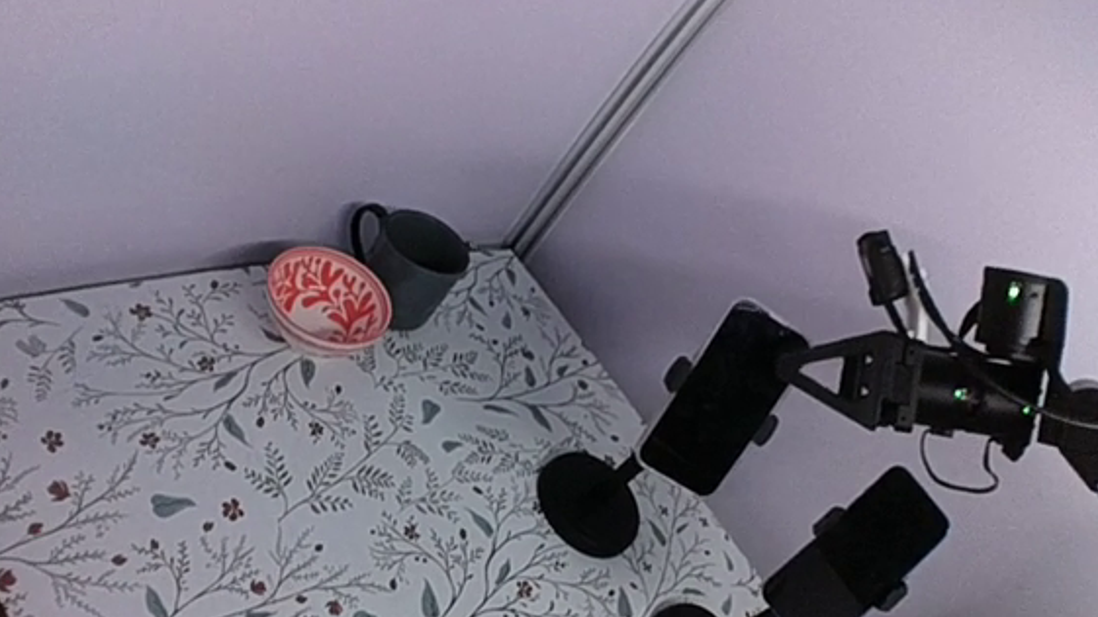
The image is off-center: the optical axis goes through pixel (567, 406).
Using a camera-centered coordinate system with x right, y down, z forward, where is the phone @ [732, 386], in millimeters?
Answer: (121, -14, 476)
